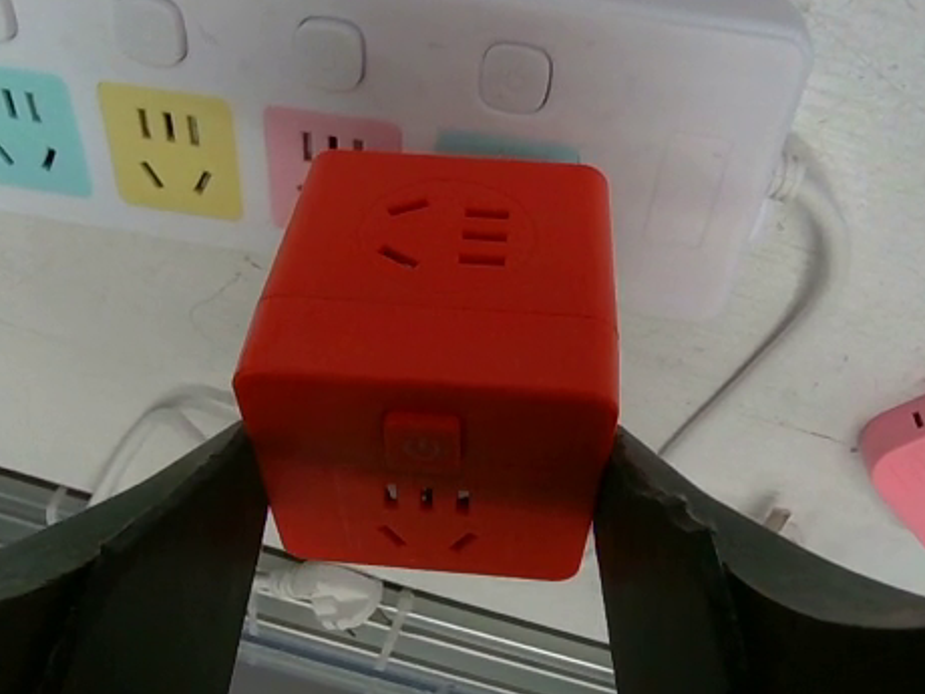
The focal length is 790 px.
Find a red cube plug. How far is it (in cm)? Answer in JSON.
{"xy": [427, 381], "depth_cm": 11.6}
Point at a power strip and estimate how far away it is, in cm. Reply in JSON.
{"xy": [69, 59], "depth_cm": 18.5}
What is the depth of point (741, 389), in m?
0.256
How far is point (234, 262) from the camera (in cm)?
25.6
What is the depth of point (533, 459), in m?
0.125
